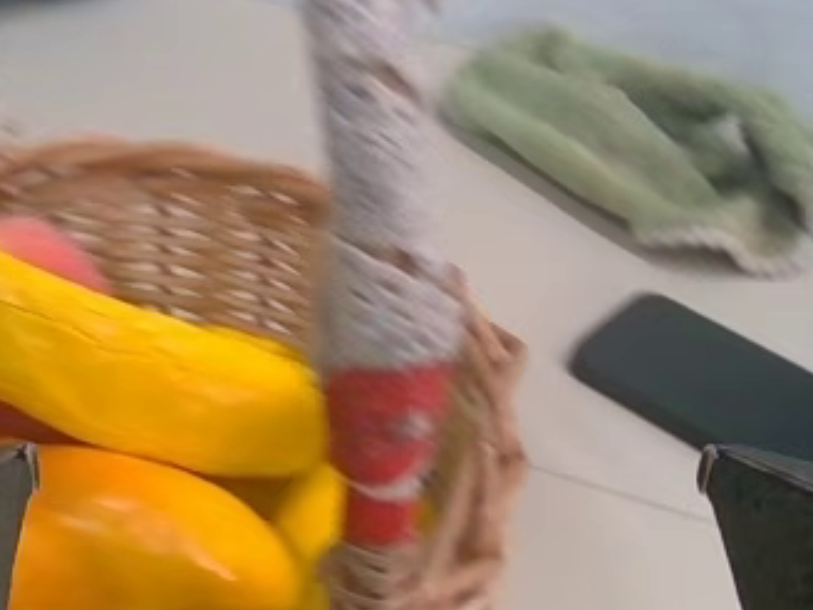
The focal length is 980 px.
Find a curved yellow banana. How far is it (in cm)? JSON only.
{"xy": [117, 375], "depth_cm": 22.4}
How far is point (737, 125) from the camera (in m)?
0.53
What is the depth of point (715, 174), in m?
0.52
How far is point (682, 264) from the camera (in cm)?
48.2
